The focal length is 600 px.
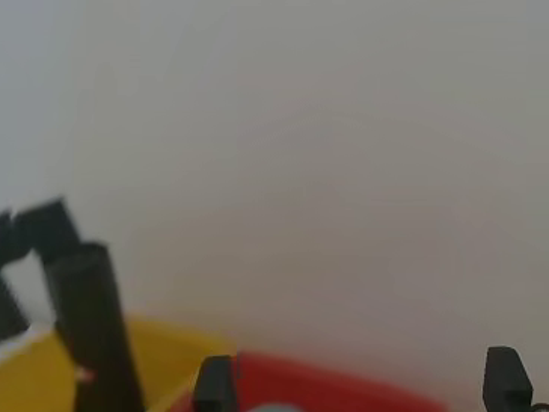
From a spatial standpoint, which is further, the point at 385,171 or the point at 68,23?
the point at 68,23

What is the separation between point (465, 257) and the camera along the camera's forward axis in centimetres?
37.4

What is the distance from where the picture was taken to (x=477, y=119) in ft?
1.105

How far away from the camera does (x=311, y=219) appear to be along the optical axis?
439mm

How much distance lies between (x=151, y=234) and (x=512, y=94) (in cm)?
34.2

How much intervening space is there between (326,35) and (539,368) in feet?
0.841

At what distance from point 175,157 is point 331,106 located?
15.7 centimetres

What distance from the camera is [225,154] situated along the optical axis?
46.4cm

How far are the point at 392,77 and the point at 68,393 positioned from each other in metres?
0.408

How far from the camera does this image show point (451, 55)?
13.05 inches

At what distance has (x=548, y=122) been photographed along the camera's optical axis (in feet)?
1.024

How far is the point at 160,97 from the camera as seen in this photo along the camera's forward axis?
48.2 centimetres

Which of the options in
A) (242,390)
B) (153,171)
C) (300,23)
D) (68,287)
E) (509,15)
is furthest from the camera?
(153,171)

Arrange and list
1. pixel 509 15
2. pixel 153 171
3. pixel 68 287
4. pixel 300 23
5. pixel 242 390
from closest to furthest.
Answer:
pixel 509 15
pixel 300 23
pixel 68 287
pixel 242 390
pixel 153 171

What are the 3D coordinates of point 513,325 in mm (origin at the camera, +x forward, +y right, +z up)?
(370, 157, -78)

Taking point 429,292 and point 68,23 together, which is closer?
point 429,292

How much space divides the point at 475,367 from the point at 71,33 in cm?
41.8

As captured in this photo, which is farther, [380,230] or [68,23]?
[68,23]

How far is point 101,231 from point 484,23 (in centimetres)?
40.7

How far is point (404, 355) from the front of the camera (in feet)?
1.415

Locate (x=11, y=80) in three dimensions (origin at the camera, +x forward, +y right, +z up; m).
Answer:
(0.593, -0.245, 0.116)

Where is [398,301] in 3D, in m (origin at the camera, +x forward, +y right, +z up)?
(0.418, 0.090, -0.069)

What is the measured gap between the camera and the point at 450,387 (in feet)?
1.366
